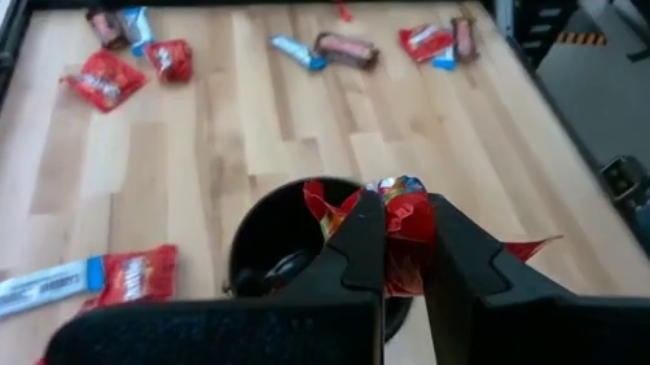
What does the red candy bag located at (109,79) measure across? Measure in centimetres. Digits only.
7.3
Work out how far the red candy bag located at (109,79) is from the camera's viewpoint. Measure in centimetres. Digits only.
52.8
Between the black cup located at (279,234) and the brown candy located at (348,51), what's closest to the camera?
black cup
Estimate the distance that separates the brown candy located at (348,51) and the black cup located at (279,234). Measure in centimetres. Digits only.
32.2
